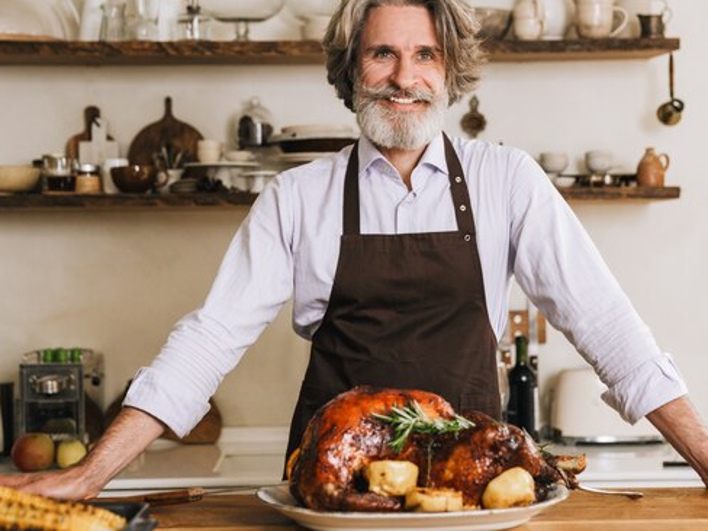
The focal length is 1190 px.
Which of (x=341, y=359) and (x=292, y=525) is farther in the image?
(x=341, y=359)

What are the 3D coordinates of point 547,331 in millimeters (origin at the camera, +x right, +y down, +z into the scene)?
(642, 219, 3932)

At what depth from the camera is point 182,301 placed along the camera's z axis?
3940 millimetres

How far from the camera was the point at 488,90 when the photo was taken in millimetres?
3908

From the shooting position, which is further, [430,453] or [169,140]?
[169,140]

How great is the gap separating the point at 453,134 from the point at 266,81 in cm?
64

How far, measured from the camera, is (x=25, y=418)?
3678mm

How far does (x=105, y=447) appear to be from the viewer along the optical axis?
192 cm

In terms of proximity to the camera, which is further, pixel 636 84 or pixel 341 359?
pixel 636 84

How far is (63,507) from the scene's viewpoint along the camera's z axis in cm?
138

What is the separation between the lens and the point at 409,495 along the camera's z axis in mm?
1519

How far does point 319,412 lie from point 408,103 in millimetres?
980

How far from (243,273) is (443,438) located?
88cm

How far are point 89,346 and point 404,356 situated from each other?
187 cm

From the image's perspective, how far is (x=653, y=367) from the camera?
203 cm

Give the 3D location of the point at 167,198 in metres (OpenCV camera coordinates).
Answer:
(-0.57, -0.21, 3.65)

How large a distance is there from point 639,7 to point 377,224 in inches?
66.4

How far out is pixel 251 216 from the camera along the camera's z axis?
2417mm

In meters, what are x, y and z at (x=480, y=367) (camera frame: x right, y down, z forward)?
(0.25, 0.21, 2.38)

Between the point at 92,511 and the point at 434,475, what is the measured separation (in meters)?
0.43

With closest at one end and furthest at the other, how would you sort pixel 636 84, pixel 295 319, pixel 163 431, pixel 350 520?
pixel 350 520, pixel 163 431, pixel 295 319, pixel 636 84

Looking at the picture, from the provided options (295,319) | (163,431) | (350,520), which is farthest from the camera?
(295,319)

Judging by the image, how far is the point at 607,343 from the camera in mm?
2120
